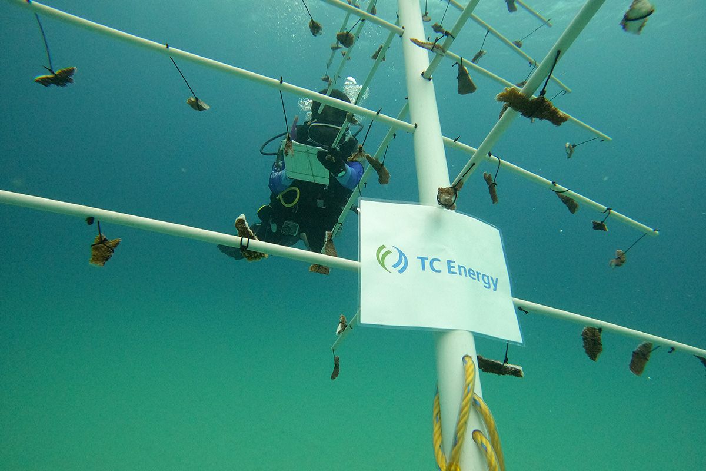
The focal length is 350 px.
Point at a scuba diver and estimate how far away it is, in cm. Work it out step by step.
Pixel: (311, 190)
Endpoints: (242, 258), (349, 99)
Span in pixels = √((349 − 242)² + (258 − 99)²) = 192 px
Actual span ≈ 101.0 cm
Depth = focal length × actual span ÷ span in pixels = 350 × 101.0 ÷ 192 = 184.1 cm
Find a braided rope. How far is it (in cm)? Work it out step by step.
Pixel: (463, 410)
Endpoints: (453, 468), (472, 360)
Span in pixels = √((472 − 453)² + (468 − 360)²) = 110 px
Actual span ≈ 18.2 cm
Depth = focal length × actual span ÷ span in pixels = 350 × 18.2 ÷ 110 = 57.9 cm
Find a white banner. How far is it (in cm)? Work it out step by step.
Pixel: (433, 270)
Endpoints: (360, 235), (516, 314)
Span in pixels = √((516 − 360)² + (314 − 235)²) = 175 px
Actual span ≈ 32.7 cm
Depth = focal length × actual span ÷ span in pixels = 350 × 32.7 ÷ 175 = 65.4 cm
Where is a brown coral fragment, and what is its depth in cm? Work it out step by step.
Pixel: (532, 106)
Endpoints: (498, 93), (566, 119)
Span in pixels = √((566 − 498)² + (119 − 93)²) = 73 px
Actual span ≈ 12.6 cm
Depth = focal length × actual span ÷ span in pixels = 350 × 12.6 ÷ 73 = 60.4 cm
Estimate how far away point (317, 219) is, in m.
1.930
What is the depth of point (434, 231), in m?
0.677
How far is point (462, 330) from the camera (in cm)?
62.8
